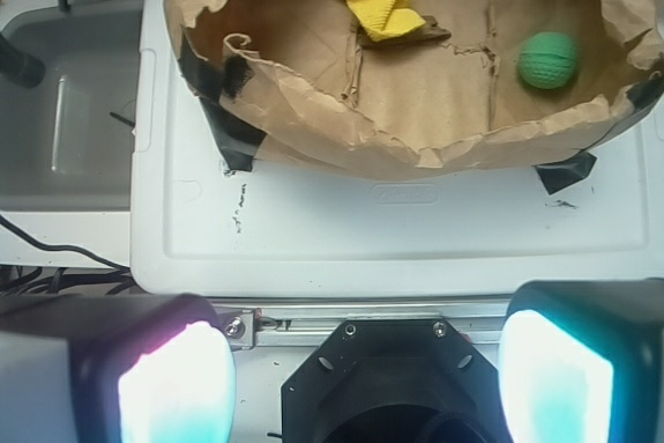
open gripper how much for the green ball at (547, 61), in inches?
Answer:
1.5 in
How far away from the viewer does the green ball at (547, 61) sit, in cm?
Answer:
24.8 cm
